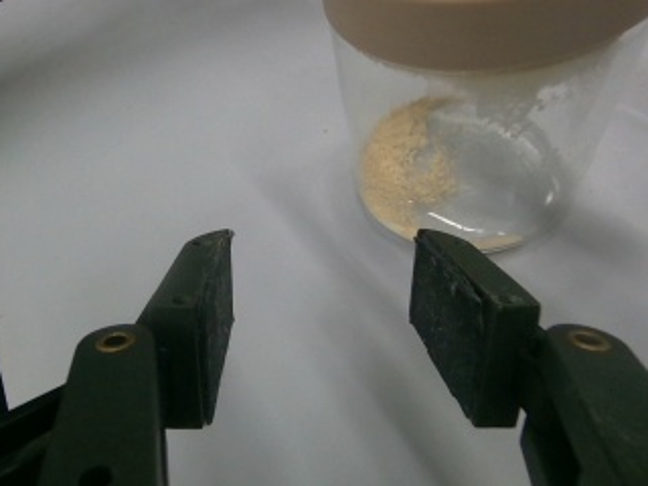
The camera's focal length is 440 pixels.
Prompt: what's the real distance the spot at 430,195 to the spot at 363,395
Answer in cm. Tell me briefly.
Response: Best guess: 7.9 centimetres.

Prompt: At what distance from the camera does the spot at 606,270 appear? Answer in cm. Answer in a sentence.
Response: The spot at 606,270 sits about 14.5 centimetres away.

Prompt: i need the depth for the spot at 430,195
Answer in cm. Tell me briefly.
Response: Estimated at 17.2 centimetres.

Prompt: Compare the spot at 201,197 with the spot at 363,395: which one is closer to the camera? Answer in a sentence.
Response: It's the spot at 363,395.

